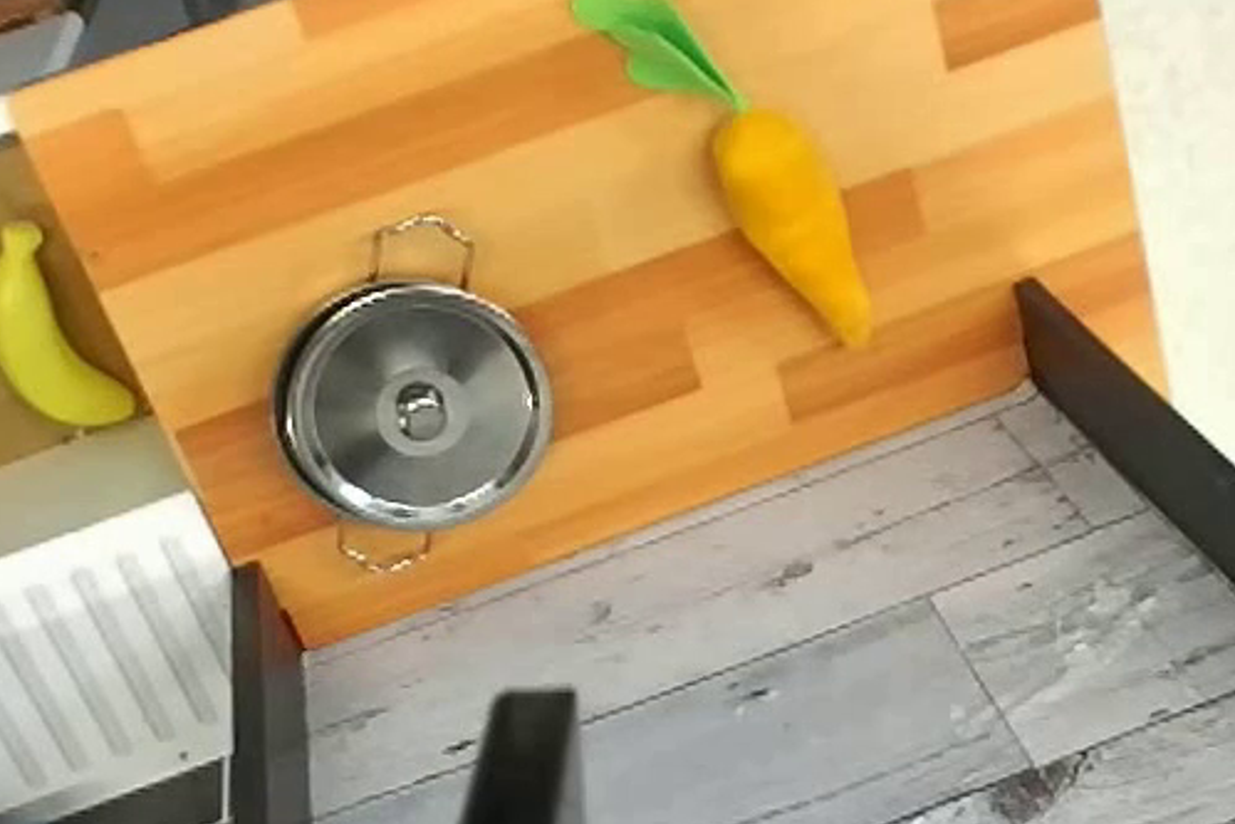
Does the silver lid at pixel (421,382) stretch wider than 14 centimeters? Answer in JSON.
Answer:
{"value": false}
What is the distance between the camera and the silver lid at pixel (421,382)? [cm] Answer in JSON.
Answer:
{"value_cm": 66.1}
